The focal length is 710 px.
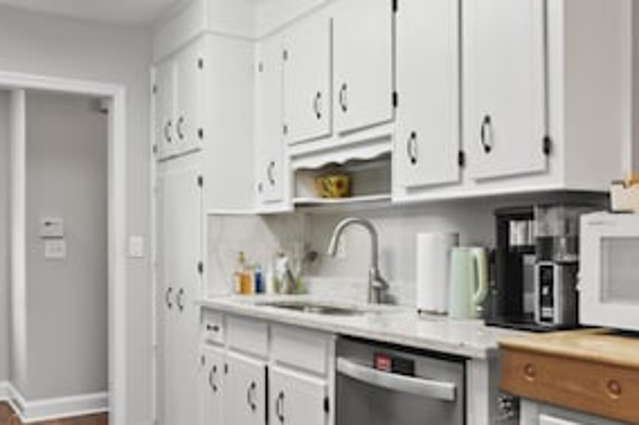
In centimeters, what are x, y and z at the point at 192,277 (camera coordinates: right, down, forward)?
(-68, 35, 380)

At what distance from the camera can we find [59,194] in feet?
17.2

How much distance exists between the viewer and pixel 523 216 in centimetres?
218

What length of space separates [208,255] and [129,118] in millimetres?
1172

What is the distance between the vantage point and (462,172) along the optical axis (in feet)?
8.12

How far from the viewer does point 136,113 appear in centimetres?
439

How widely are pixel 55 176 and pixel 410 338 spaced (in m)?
3.87

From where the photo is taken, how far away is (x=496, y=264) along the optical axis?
2.26 m

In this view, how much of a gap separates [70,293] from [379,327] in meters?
3.57

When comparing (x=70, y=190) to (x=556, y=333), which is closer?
(x=556, y=333)

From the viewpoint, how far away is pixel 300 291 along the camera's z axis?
3.78m

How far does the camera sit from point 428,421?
2.01 meters

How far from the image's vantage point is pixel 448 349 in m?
1.91

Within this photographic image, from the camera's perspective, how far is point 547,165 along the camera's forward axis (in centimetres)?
216

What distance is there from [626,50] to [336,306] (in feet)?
5.32

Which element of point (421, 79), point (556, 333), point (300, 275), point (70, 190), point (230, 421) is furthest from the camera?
point (70, 190)

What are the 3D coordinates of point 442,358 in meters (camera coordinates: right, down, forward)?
(0.35, 0.42, 1.99)

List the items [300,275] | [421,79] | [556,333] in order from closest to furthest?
1. [556,333]
2. [421,79]
3. [300,275]

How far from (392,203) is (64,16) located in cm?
244

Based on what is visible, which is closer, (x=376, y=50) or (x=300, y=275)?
(x=376, y=50)

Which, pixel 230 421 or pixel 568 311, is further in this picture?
pixel 230 421

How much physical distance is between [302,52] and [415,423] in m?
1.94

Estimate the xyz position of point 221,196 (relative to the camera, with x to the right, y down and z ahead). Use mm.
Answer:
(-504, -74, 3715)
